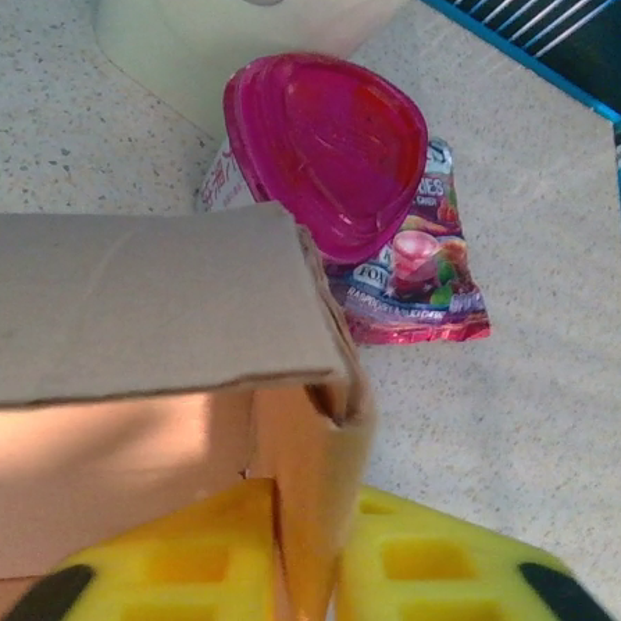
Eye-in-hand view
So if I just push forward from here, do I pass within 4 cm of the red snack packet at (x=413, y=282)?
no
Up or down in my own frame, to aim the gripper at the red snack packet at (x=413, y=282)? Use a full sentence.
To aim directly at the red snack packet at (x=413, y=282), the end effector must shift, in its own frame, down.
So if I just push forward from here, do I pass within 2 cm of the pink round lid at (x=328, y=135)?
no
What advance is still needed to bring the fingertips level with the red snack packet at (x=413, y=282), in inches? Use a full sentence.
Along the tool axis, the red snack packet at (x=413, y=282) sits beyond the tool tip by 9.7 in.
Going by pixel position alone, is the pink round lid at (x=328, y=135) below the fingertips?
No.
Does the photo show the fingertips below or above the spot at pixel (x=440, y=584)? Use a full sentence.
The fingertips appear above the spot at pixel (x=440, y=584) in the photo.
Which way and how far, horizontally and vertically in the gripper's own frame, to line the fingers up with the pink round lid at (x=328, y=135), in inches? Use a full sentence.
To center the pink round lid at (x=328, y=135) on the tool axis, the gripper moves 0.5 in to the right and 1.4 in up.
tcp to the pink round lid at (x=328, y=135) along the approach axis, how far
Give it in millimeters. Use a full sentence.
The gripper's remaining advance to be level with the pink round lid at (x=328, y=135) is 170 mm.
